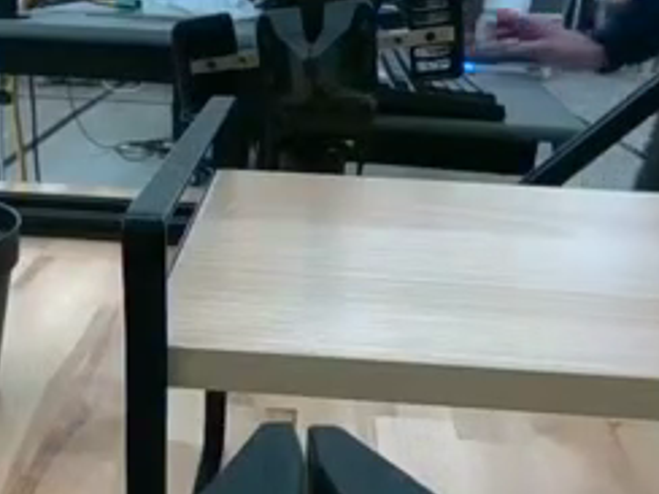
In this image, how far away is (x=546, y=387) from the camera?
25.1 cm

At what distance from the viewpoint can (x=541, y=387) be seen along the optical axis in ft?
0.82

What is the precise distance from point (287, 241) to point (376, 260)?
3.6 cm

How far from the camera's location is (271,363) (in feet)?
0.78

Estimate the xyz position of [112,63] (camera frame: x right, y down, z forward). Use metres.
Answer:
(-0.325, -0.272, 1.291)

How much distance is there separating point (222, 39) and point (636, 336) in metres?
0.41

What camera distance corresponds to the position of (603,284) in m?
0.32

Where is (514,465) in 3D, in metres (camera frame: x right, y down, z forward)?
(0.106, 0.128, 0.515)

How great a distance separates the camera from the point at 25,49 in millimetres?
1291

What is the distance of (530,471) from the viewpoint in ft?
1.69

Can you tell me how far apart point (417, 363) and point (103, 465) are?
294 millimetres

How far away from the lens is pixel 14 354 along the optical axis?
594mm

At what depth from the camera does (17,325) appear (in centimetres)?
63.7

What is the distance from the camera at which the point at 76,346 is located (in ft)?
1.99

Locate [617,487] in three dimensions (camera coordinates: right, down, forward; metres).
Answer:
(0.160, 0.136, 0.506)
